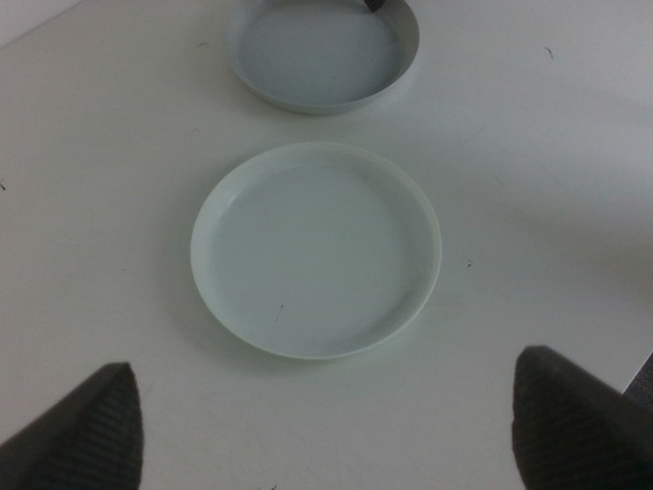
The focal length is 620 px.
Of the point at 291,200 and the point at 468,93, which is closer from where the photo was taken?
the point at 291,200

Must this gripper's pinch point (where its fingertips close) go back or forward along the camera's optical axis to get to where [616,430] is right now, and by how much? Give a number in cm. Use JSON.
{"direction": "back", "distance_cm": 3.4}

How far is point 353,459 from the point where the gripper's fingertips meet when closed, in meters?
0.305

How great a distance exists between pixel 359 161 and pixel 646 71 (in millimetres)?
301

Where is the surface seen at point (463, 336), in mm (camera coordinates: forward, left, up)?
(449, -99, -67)

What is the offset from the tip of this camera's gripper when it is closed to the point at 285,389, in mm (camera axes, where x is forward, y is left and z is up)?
(309, 30, -70)

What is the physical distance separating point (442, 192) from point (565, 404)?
1.416 ft

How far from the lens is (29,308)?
1.510 feet

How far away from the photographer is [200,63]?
617mm

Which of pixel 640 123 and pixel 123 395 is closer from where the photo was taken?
pixel 123 395

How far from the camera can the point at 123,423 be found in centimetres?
10.8

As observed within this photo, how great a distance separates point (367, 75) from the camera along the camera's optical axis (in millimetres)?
603

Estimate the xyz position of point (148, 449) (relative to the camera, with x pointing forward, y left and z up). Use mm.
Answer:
(407, 118, -136)

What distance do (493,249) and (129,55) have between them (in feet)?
1.334

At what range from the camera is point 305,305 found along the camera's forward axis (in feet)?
1.508

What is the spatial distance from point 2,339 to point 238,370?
0.176m

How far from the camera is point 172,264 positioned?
484mm

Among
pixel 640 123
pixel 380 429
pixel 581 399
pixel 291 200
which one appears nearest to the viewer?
pixel 581 399

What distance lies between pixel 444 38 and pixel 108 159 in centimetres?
35.3

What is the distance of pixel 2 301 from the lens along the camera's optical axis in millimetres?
462

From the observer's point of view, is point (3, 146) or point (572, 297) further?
point (3, 146)

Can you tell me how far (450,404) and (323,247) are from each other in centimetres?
15.3

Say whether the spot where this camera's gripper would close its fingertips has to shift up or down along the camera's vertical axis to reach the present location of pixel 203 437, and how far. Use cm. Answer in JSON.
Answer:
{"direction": "down", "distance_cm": 9.7}

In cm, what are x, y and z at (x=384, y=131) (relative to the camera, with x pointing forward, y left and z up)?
(56.1, -5.2, 10.3)

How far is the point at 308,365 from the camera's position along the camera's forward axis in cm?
43.9

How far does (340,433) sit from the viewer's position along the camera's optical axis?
41.2 centimetres

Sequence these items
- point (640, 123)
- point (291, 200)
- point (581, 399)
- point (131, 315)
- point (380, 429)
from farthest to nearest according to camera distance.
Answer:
1. point (640, 123)
2. point (291, 200)
3. point (131, 315)
4. point (380, 429)
5. point (581, 399)
